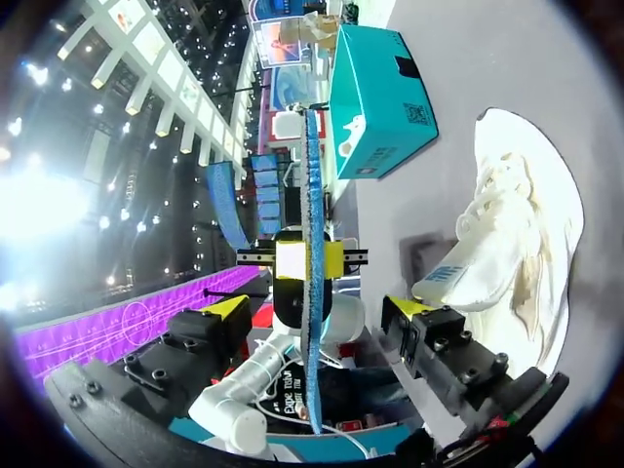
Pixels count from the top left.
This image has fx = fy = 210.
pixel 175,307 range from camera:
5.52 m.
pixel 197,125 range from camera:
6.24 m.
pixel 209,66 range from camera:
5.93 m.
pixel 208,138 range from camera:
6.72 m.
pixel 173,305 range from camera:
5.37 m.
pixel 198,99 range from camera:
5.87 m.
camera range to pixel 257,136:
8.02 m.
